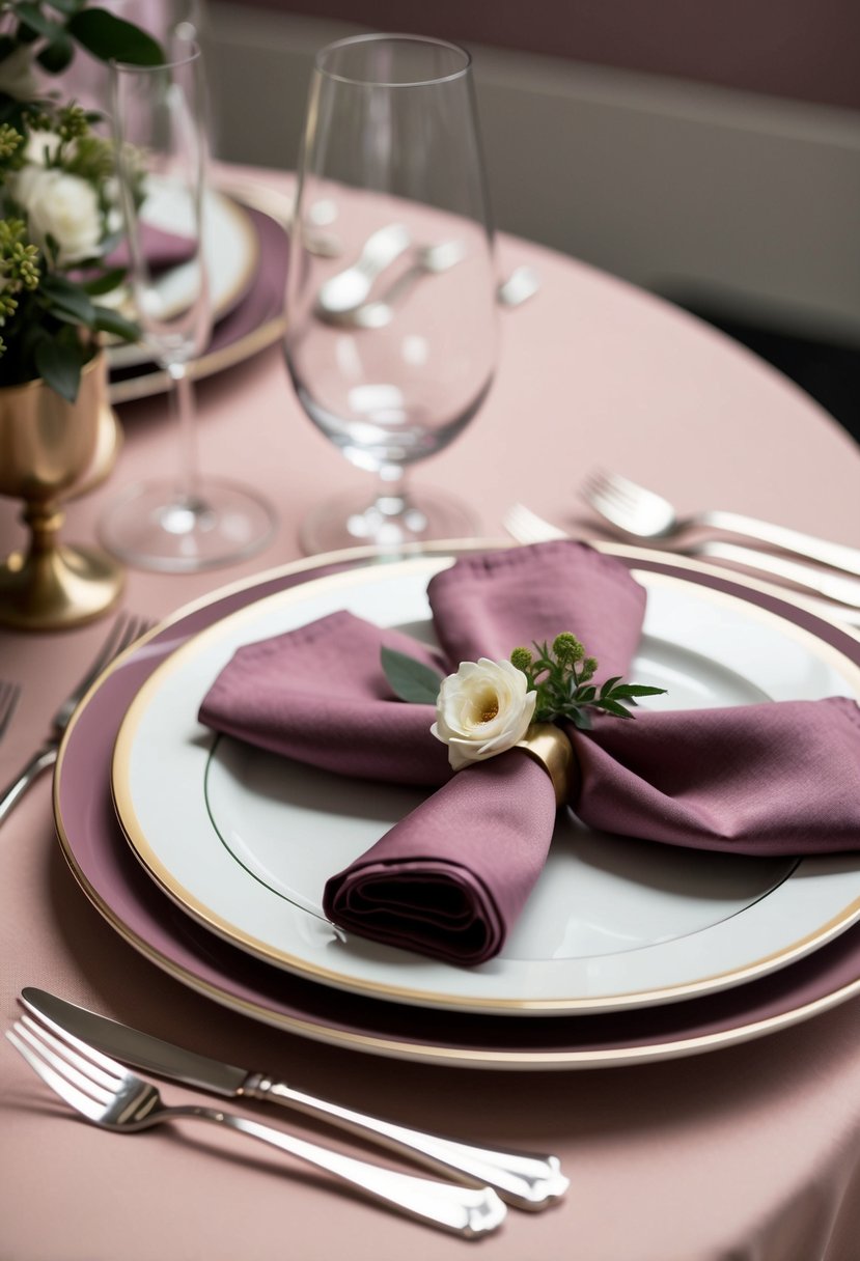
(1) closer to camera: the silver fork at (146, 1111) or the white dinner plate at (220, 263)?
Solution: The silver fork
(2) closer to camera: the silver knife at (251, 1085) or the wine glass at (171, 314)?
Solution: The silver knife
